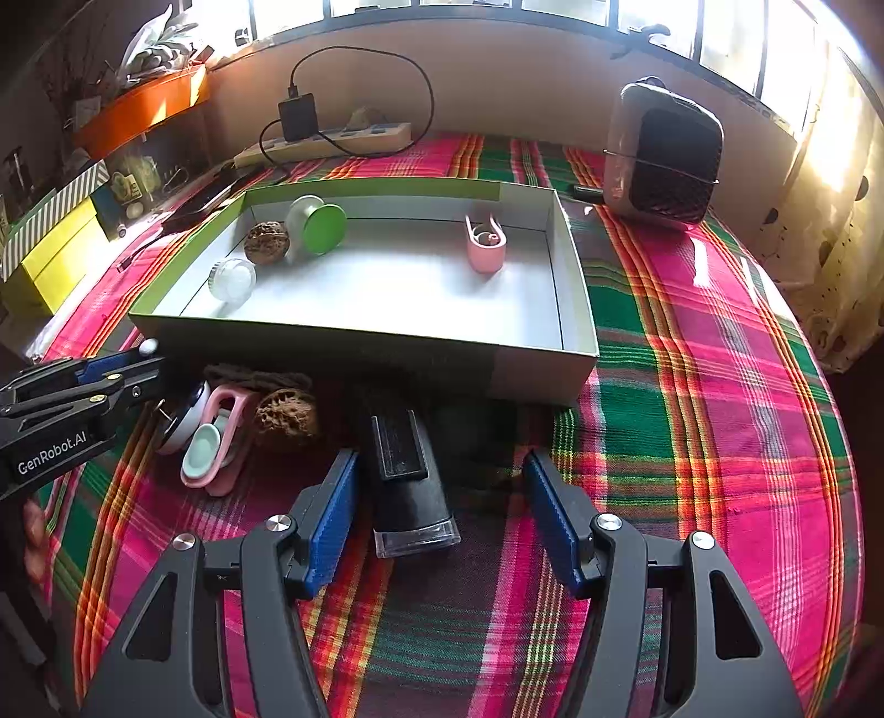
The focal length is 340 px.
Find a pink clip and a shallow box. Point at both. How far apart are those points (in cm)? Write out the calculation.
Pink clip: at (486, 240), depth ≈ 19.7 cm
Shallow box: at (397, 297), depth ≈ 18.0 cm
Offset across the image ≈ 6.6 cm
Depth offset = 19.7 - 18.0 = 1.7 cm
Straight-line distance = √(offset across the image² + depth offset²) = √(6.6² + 1.7²) = 6.8 cm
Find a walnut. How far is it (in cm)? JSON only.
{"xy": [268, 238], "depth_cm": 18.6}
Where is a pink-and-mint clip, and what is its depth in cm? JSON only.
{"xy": [219, 447], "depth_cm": 10.7}
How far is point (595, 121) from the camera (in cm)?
35.9
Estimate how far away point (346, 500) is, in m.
0.10
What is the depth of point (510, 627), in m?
0.09
